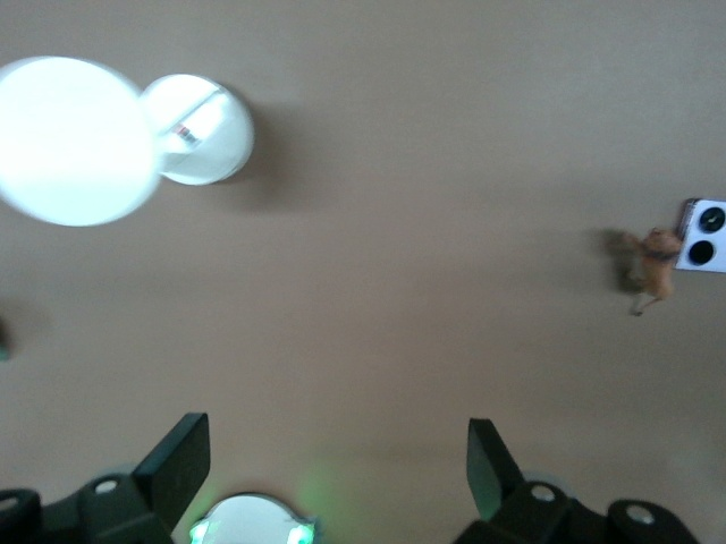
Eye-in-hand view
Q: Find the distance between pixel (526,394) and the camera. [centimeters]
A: 60.8 cm
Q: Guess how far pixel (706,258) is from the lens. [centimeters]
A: 52.0 cm
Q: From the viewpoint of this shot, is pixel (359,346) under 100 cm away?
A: yes
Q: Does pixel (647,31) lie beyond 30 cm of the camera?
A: yes
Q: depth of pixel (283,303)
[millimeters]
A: 581 mm
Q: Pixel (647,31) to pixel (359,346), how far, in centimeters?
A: 48.9 cm
